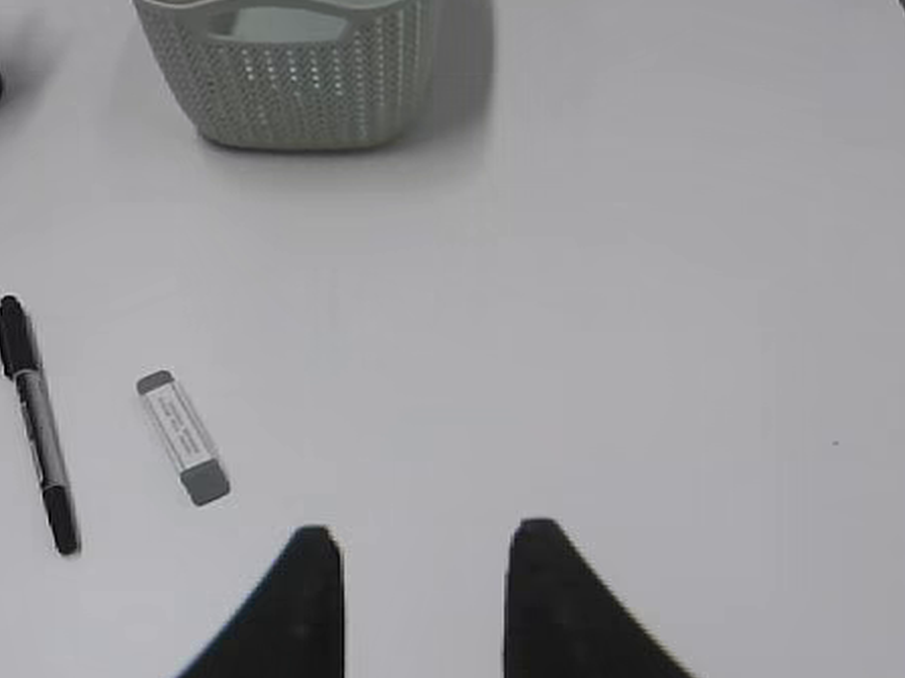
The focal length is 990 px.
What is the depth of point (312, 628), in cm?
9.3
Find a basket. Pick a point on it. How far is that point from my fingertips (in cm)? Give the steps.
Where the fingertips would meet: pixel (428, 600), depth ≈ 12.1 cm
Basket: pixel (292, 45), depth ≈ 45.8 cm
Ahead = object depth - fingertip depth = 45.8 - 12.1 = 33.7 cm
Right of the fingertips ≈ -6.5 cm
Down from the fingertips ≈ -18.4 cm
Straight-line distance = sqrt(ahead^2 + right^2 + down^2) = sqrt(33.7^2 + (-6.5)^2 + (-18.4)^2) = 38.9 cm
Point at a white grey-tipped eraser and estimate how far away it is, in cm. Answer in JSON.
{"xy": [187, 444], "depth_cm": 39.4}
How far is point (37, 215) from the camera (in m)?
0.49
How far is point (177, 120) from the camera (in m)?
0.53
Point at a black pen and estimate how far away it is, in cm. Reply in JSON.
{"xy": [21, 367], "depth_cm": 42.3}
